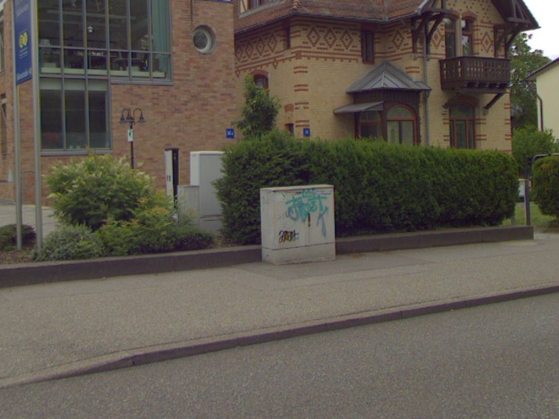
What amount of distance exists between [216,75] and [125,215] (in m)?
12.4

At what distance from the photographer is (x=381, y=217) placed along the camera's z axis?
1153 cm

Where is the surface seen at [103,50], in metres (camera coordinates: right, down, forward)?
(-5.36, -4.63, 18.89)

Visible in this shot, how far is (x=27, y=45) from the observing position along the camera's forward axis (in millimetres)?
7801

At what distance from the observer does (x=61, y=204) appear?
898 cm

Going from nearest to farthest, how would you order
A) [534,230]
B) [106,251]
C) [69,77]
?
[106,251] < [534,230] < [69,77]

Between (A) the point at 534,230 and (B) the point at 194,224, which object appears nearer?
(B) the point at 194,224

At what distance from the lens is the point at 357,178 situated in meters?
11.0

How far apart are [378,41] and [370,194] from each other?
15772 mm

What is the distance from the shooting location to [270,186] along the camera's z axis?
30.3 feet

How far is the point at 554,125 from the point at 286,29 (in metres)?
35.4

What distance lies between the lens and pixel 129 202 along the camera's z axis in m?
9.47

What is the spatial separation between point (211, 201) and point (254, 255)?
7.64 ft

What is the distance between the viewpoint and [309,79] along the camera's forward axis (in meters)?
23.5

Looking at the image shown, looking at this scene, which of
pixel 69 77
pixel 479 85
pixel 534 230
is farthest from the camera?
pixel 479 85

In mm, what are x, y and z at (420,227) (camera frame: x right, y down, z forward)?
(2549, 293, 12319)

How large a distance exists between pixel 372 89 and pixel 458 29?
5.25 metres

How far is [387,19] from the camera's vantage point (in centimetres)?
2428

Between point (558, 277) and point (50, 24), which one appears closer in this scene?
point (558, 277)

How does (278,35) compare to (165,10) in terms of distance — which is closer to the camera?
(165,10)

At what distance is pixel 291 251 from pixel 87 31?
16.1 meters

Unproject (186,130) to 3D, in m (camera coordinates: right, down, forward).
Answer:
(-3.04, -2.46, 20.60)

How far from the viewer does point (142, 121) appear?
1965 centimetres
